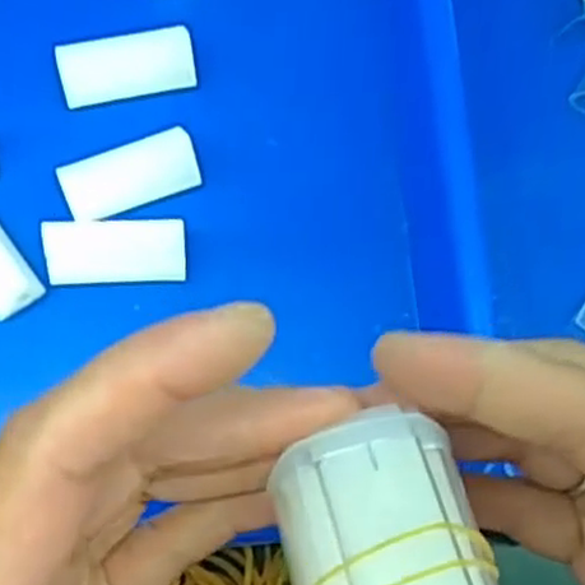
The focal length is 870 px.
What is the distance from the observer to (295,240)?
310mm

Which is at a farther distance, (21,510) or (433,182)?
(433,182)

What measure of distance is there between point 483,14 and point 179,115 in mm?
122

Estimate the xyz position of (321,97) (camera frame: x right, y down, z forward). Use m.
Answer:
(0.010, -0.066, 0.319)

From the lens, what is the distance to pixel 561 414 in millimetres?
160

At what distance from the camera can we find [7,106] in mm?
319

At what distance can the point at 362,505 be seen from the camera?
0.156m

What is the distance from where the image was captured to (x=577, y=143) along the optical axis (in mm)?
339

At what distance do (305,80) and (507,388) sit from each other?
186 millimetres

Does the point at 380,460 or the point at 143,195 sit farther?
the point at 143,195

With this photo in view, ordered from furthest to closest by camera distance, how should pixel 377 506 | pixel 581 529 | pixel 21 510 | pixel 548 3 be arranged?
pixel 548 3, pixel 581 529, pixel 377 506, pixel 21 510

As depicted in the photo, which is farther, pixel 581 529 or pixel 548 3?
pixel 548 3

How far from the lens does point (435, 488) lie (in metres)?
0.158

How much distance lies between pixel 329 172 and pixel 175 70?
64mm

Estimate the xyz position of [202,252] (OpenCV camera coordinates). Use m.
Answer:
(-0.031, -0.012, 0.305)

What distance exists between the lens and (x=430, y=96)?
1.003ft

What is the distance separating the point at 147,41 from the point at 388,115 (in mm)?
86

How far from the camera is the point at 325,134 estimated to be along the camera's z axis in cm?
31.7

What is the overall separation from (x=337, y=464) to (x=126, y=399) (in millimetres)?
46

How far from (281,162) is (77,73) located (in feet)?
0.245

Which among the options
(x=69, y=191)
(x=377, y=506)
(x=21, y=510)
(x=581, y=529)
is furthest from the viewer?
(x=69, y=191)

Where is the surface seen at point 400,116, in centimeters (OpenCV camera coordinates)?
(3.7, -5.8, 31.1)

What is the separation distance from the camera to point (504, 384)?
0.162 meters
